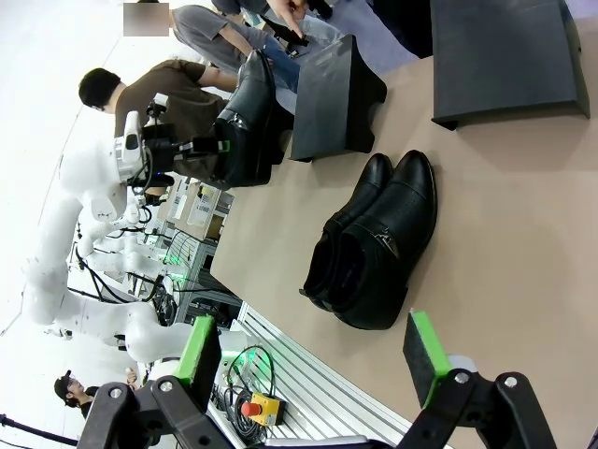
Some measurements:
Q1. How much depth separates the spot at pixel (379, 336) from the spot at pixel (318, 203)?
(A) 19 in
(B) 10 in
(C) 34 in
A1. (B)

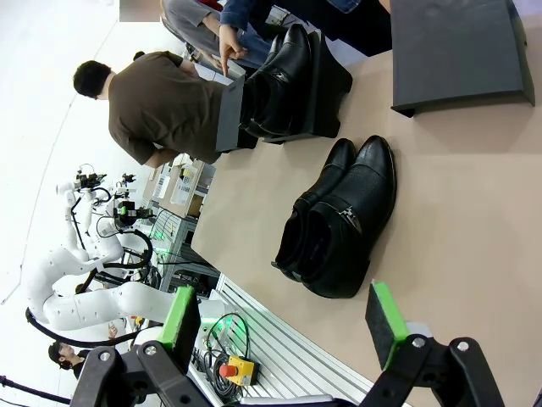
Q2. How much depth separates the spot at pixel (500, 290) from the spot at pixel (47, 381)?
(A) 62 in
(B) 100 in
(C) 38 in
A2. (B)

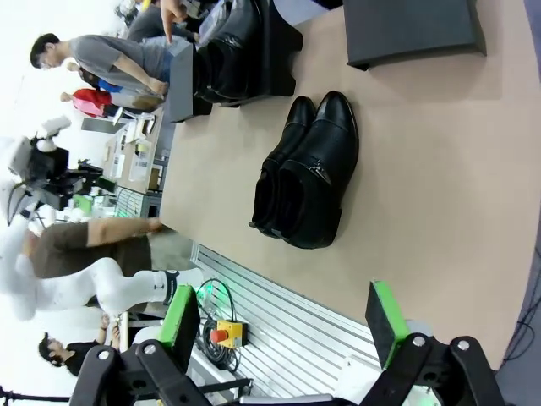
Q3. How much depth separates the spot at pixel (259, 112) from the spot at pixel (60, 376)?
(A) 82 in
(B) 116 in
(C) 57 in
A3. (A)

